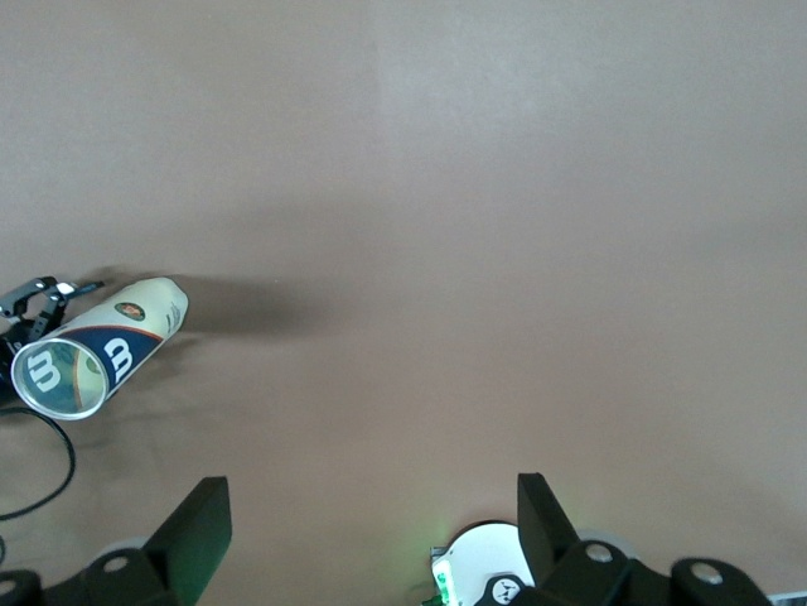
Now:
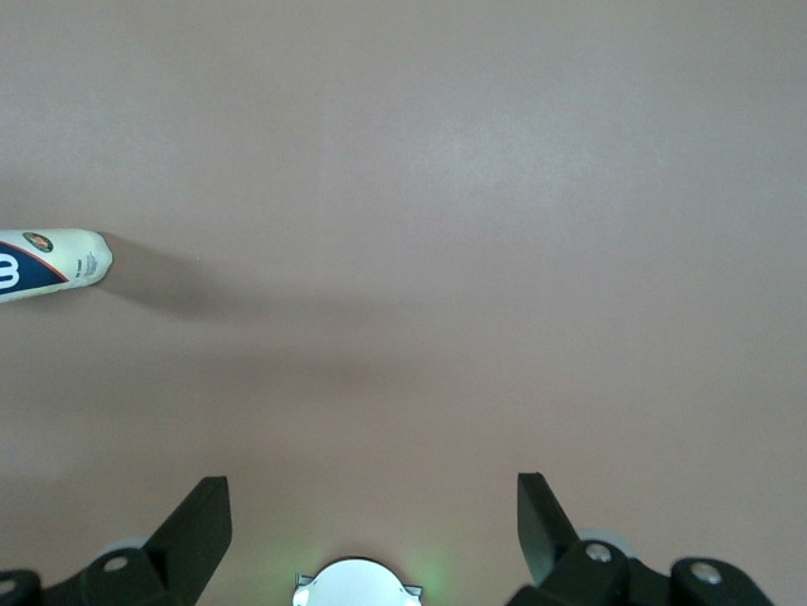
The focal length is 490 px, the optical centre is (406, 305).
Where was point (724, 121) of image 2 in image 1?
out of view
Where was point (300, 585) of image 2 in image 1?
[435, 556]
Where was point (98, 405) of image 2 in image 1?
[209, 441]
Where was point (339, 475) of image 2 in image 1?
[456, 453]
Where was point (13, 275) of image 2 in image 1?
[127, 357]
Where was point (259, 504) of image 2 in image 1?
[384, 494]
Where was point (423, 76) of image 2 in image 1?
[481, 35]
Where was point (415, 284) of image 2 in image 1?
[504, 260]
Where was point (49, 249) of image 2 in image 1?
[143, 315]
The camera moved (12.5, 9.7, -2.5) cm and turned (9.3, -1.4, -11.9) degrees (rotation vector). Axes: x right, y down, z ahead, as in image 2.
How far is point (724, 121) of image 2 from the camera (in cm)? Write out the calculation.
Match in image 1: out of view, so can't triangulate
Depth by eye ≈ 59.3 cm
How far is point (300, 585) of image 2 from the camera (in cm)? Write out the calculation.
Match in image 1: (435, 556)
Lens distortion: small
Corrected for the turn = (435, 556) rotated by (-9.3, 1.4, 11.9) degrees = (384, 668)
Parallax in x = 384 - 300 = 84 px
Pixels from centre = 384 - 406 = -22 px
Depth = (focal length × move right - pixels from centre × move ahead) / parallax = (490 × 12.5 - (-22) × (-2.5)) / 84 = (6125 - 55) / 84 = 6070 / 84 = 72.3 cm
